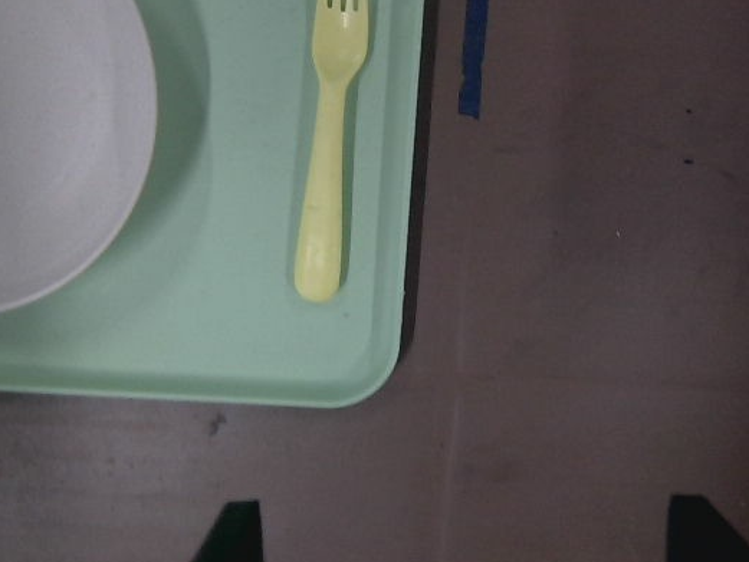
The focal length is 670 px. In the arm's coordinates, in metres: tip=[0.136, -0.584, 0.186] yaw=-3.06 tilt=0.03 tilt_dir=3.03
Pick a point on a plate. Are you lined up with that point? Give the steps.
Plate: at (52, 79)
Going straight down, the gripper lands at: (426, 345)
Offset right in the picture ≈ -0.172 m
Offset up in the picture ≈ 0.132 m
Picture right, in the arm's axes = (cos(yaw), sin(yaw)) = (cos(-3.06), sin(-3.06)) = (-0.997, -0.082)
Picture up, in the arm's axes = (-sin(yaw), cos(yaw)) = (0.082, -0.997)
Move = offset right × picture right + offset up × picture up = -0.172 × (-0.997, -0.082) + 0.132 × (0.082, -0.997) = (0.182, -0.117) m
Goal = tip + move = (0.136, -0.584) + (0.182, -0.117) = (0.318, -0.701) m
Distance to move = √(0.182² + (-0.117)²) = 0.216 m
Lined up (within 0.02 m)? 0.216 ≥ 0.02, so no
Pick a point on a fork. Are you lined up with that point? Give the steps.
Fork: at (342, 10)
Going straight down, the gripper lands at: (426, 345)
Offset right in the picture ≈ -0.036 m
Offset up in the picture ≈ 0.160 m
Picture right, in the arm's axes = (cos(yaw), sin(yaw)) = (cos(-3.06), sin(-3.06)) = (-0.997, -0.082)
Picture up, in the arm's axes = (-sin(yaw), cos(yaw)) = (0.082, -0.997)
Move = offset right × picture right + offset up × picture up = -0.036 × (-0.997, -0.082) + 0.160 × (0.082, -0.997) = (0.049, -0.157) m
Goal = tip + move = (0.136, -0.584) + (0.049, -0.157) = (0.185, -0.741) m
Distance to move = √(0.049² + (-0.157)²) = 0.164 m
Lined up (within 0.02 m)? 0.164 ≥ 0.02, so no
